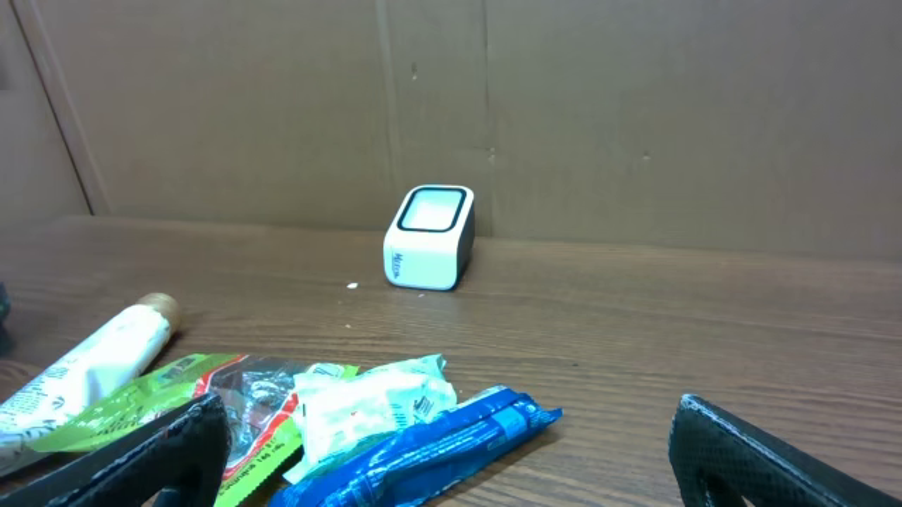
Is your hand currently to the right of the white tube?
Yes.
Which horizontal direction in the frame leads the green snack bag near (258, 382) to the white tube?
left
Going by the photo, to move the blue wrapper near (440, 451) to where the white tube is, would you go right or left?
left
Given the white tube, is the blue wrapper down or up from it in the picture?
down
